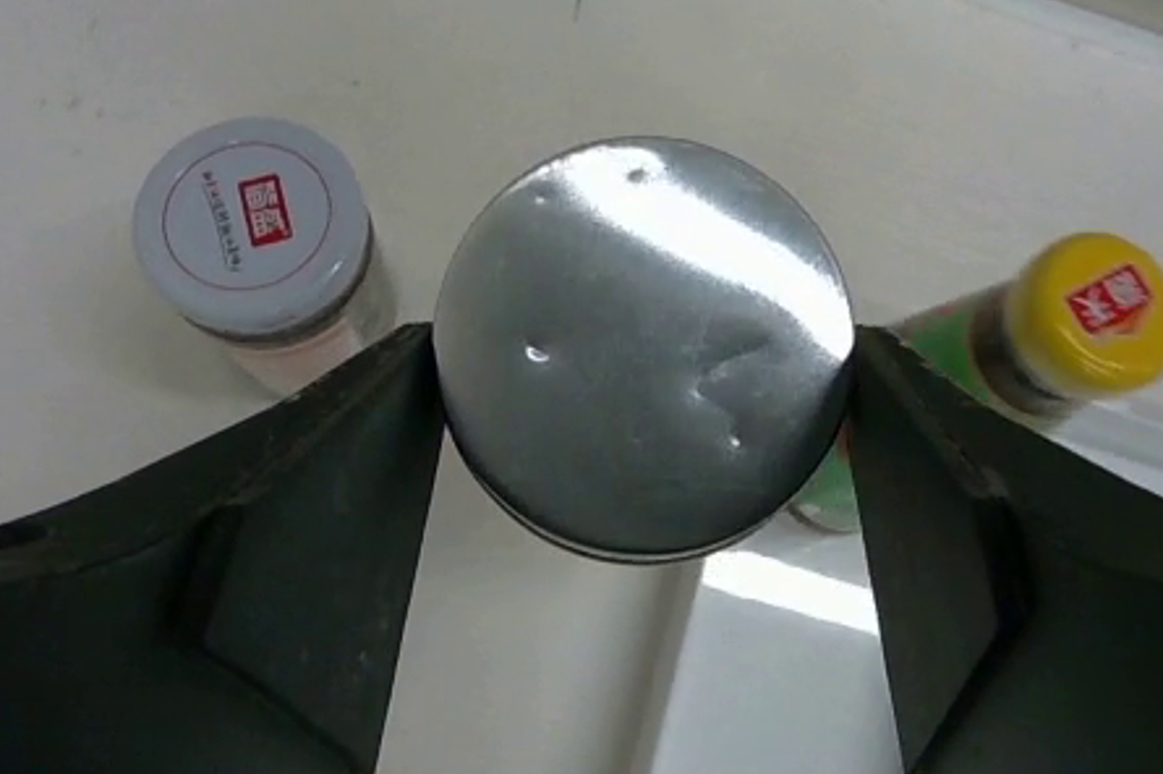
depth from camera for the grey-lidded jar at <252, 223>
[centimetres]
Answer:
Around 28.0 cm.
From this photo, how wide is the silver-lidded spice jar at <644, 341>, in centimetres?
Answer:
I'd put it at 5.5 cm.
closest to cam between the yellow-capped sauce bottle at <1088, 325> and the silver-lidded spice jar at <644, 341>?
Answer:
The silver-lidded spice jar sits closer.
